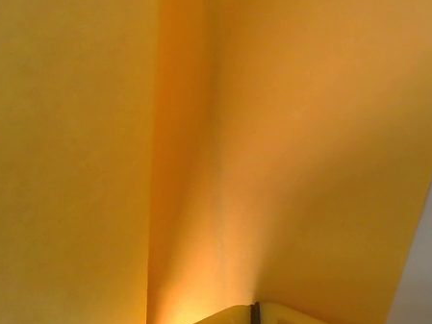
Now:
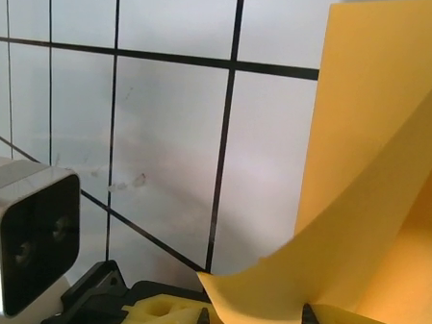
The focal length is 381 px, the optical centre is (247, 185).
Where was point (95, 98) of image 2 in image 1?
out of view
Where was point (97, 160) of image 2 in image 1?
out of view
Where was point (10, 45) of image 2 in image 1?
out of view
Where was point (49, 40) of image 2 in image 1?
out of view
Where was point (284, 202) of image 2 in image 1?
hidden
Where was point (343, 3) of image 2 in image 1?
out of view
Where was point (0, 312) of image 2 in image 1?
out of view
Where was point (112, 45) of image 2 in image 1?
out of view
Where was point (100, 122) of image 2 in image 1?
out of view
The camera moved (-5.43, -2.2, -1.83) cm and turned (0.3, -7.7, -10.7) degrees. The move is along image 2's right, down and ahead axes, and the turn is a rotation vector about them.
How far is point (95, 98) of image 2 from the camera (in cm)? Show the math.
Match in image 1: out of view, so can't triangulate
Estimated depth: about 24.8 cm
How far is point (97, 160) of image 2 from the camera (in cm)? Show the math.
Match in image 1: out of view, so can't triangulate
Estimated depth: about 25.5 cm
